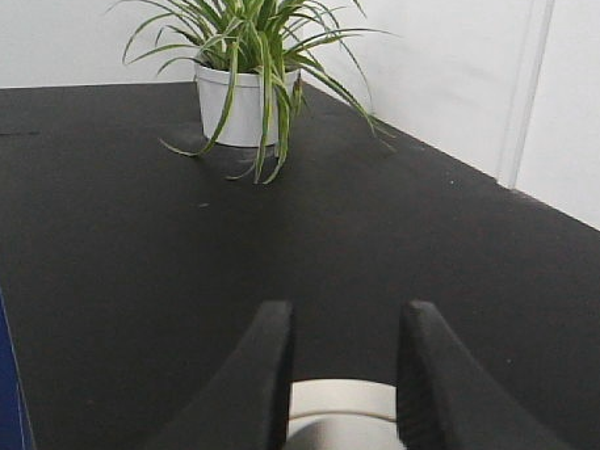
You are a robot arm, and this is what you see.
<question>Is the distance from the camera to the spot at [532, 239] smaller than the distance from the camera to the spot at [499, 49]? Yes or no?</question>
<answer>yes</answer>
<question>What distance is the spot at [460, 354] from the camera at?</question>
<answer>9.8 cm</answer>
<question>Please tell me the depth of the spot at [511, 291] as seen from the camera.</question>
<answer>73.1 cm</answer>
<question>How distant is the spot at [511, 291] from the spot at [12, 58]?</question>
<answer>105.1 cm</answer>
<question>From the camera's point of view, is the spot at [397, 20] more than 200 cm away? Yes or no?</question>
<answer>no</answer>
